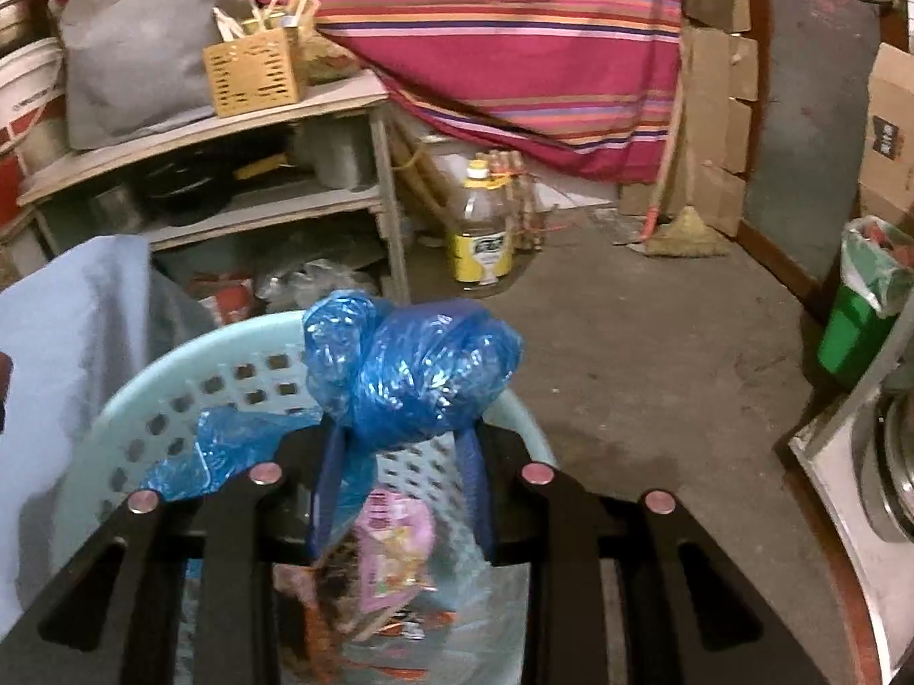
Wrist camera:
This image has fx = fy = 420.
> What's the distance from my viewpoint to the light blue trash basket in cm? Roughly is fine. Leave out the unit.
25
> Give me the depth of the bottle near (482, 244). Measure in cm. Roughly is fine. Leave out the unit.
95
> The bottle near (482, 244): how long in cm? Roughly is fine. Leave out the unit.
33
